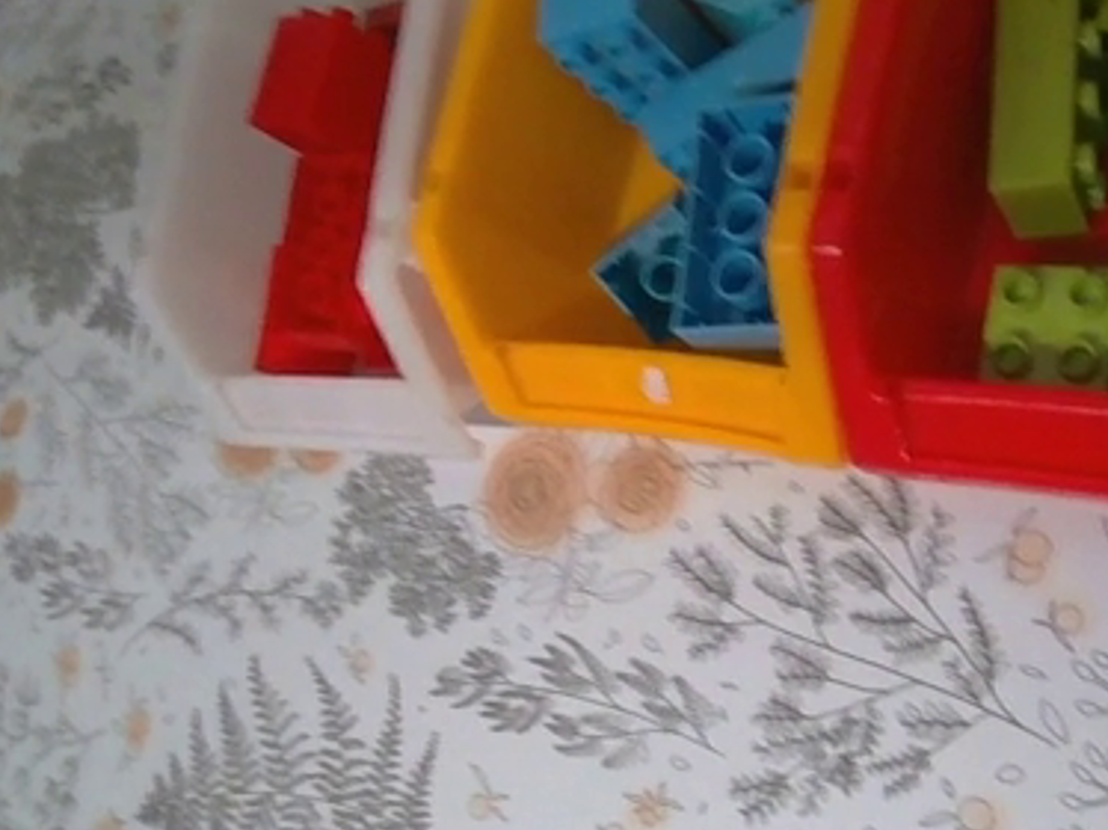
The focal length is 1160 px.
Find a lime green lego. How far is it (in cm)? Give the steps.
Position in the image: (1050, 57)
Edges: (993, 90), (1100, 90)
Apparent span = 1100 - 993 = 107 px
Actual span ≈ 2.5 cm
Depth = focal length · actual span / apparent span = 1160 · 2.5 / 107 = 27.1 cm
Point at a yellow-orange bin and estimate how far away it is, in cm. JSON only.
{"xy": [537, 185], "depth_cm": 34.1}
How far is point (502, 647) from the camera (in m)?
0.380
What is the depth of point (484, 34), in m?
0.318
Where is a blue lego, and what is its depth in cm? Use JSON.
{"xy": [614, 28], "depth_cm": 31.1}
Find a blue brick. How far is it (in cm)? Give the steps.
Position in the image: (721, 312)
Edges: (724, 349), (737, 109)
Apparent span = √((737 - 724)² + (349 - 109)²) = 240 px
Actual span ≈ 6.5 cm
Depth = focal length · actual span / apparent span = 1160 · 6.5 / 240 = 31.4 cm
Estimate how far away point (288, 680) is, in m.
0.429
